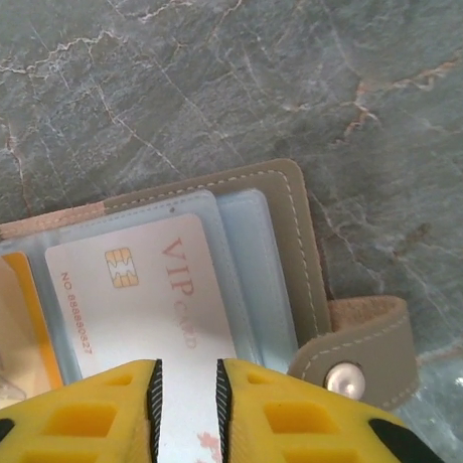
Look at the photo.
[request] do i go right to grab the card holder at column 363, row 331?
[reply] yes
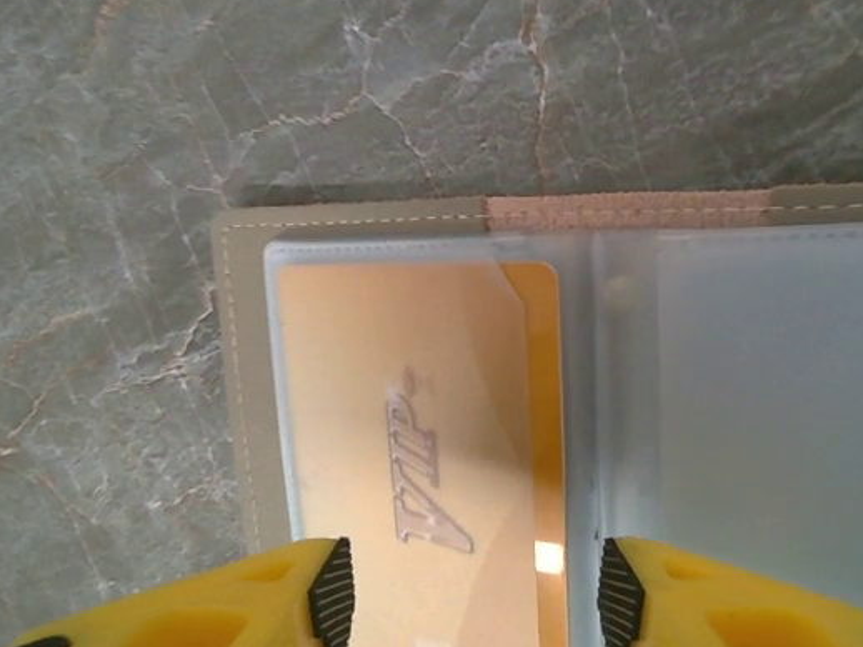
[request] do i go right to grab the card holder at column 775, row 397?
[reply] yes
